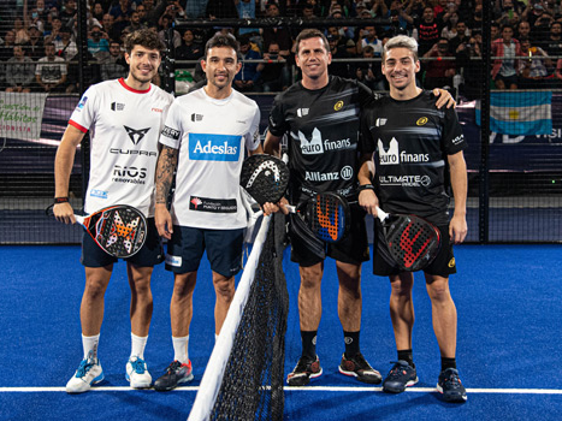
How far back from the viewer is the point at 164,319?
5.85m

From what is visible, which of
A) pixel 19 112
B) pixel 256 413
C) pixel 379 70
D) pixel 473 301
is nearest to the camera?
pixel 256 413

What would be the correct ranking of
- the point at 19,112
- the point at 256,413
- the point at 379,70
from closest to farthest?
1. the point at 256,413
2. the point at 19,112
3. the point at 379,70

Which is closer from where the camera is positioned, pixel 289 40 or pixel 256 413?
pixel 256 413

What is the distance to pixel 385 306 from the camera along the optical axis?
20.6ft

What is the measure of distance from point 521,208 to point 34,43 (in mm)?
8169

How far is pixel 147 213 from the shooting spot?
441 cm

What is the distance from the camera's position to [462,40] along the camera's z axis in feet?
38.7

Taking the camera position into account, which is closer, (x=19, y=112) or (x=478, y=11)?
(x=19, y=112)

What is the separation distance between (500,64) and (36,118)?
6882 millimetres

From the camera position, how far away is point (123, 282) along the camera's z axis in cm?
721

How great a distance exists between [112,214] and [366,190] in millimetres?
1467

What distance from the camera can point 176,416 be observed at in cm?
393

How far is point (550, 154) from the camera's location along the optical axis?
10.2 m

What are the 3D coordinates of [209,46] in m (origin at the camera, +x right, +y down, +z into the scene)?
(-0.41, -0.95, 4.29)

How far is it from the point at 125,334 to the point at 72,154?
5.38 ft

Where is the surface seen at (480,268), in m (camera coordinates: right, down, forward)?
(2.07, 0.61, 7.78)

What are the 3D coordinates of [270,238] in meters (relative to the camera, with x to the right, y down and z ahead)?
(-0.07, 0.19, 4.95)

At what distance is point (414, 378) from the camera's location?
4437mm

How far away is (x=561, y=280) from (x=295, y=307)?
2.71 meters

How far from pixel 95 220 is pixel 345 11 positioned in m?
9.09

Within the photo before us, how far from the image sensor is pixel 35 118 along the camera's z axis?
9.61 m

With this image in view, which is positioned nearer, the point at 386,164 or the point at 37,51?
the point at 386,164
